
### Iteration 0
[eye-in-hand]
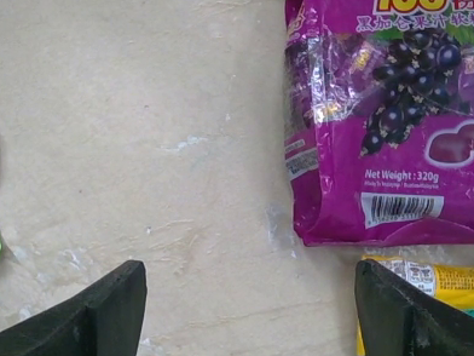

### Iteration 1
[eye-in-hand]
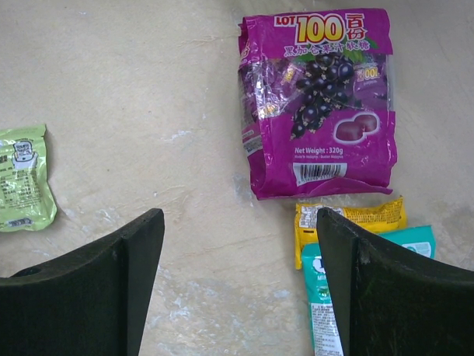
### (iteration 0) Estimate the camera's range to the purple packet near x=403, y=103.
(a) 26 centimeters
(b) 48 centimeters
a


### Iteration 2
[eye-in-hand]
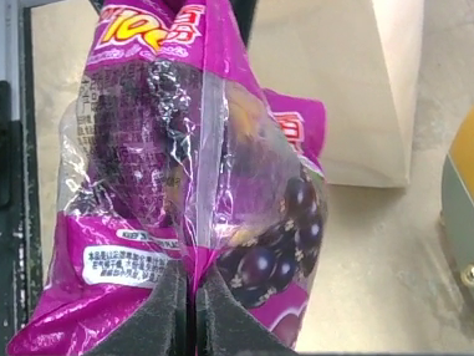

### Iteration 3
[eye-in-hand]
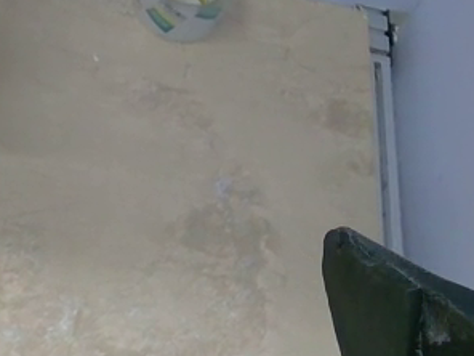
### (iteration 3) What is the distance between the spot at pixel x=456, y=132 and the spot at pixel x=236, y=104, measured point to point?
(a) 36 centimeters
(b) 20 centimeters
b

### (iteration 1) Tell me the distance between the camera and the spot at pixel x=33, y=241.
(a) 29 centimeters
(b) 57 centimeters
a

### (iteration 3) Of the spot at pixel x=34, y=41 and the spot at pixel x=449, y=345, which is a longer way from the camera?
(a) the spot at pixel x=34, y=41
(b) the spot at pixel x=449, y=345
a

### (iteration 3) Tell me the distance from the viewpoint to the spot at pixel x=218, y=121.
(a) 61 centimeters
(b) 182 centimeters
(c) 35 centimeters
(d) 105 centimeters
a

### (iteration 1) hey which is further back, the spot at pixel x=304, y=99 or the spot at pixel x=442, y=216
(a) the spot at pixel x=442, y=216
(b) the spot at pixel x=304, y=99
a

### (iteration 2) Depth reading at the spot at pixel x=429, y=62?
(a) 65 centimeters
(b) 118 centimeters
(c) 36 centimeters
a

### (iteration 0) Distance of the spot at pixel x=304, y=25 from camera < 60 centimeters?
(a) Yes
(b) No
a

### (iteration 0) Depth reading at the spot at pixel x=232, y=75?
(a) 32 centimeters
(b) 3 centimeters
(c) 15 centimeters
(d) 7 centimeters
a

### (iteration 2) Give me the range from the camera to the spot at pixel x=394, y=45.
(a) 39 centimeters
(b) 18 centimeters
a

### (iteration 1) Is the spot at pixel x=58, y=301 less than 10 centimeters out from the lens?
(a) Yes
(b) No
a

